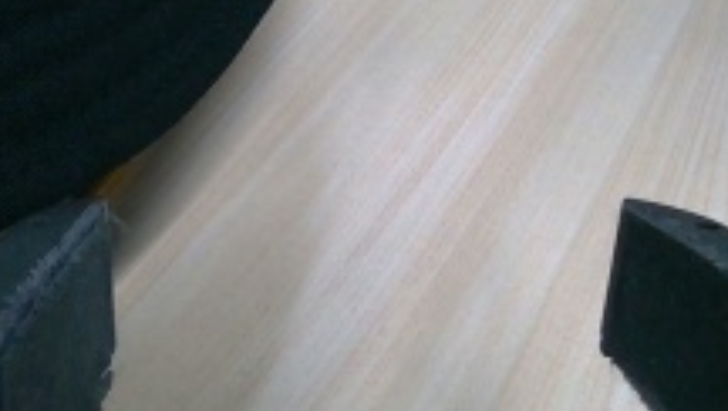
<question>what depth is the spot at (615, 335) at
[A] 8.1 inches
[B] 4.1 inches</question>
<answer>B</answer>
<question>The spot at (5, 274) — depth?
[A] 2.9 inches
[B] 0.7 inches
[C] 1.4 inches</question>
<answer>A</answer>
<question>How distant is the spot at (483, 112) from the spot at (466, 28)?
[A] 1.5 inches
[B] 0.7 inches</question>
<answer>A</answer>
<question>What's the z-distance of the spot at (433, 1) from the camera?
[A] 9.8 inches
[B] 4.6 inches</question>
<answer>A</answer>
<question>Looking at this photo, what's the depth of the spot at (675, 133)?
[A] 18.5 inches
[B] 8.5 inches</question>
<answer>B</answer>
<question>distance camera the spot at (466, 28)
[A] 19.6 inches
[B] 2.2 inches
[C] 4.6 inches
[D] 9.5 inches</question>
<answer>D</answer>
<question>Tell me how far into the scene the spot at (513, 250) sits, measured from the camera.
[A] 3.4 inches
[B] 0.7 inches
[C] 7.4 inches
[D] 1.6 inches</question>
<answer>C</answer>
<question>Measure how far the spot at (513, 250) and the spot at (433, 1) are from each other.
[A] 4.0 inches
[B] 6.8 inches</question>
<answer>A</answer>
